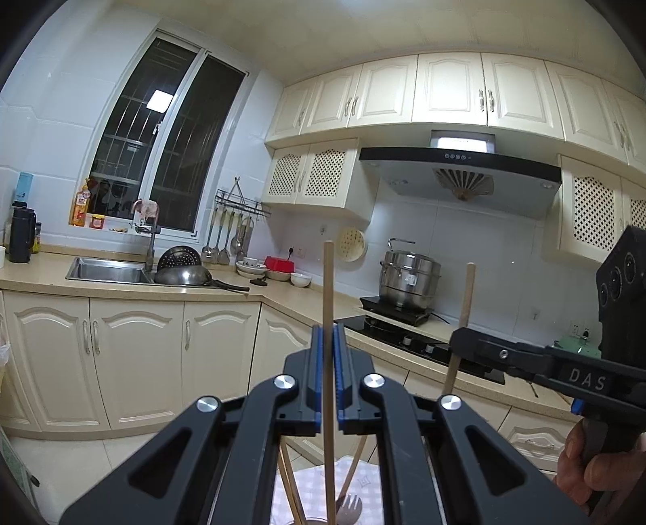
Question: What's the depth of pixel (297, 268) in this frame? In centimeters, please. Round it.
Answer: Roughly 192 centimeters from the viewpoint.

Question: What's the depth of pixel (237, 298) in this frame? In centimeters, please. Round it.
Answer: Roughly 114 centimeters from the viewpoint.

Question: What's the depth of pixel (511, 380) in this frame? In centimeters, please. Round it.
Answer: Roughly 67 centimeters from the viewpoint.

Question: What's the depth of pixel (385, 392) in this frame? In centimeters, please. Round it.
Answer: Roughly 7 centimeters from the viewpoint.

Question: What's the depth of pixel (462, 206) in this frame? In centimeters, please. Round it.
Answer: Roughly 122 centimeters from the viewpoint.

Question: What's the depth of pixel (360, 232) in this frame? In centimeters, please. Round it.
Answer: Roughly 157 centimeters from the viewpoint.

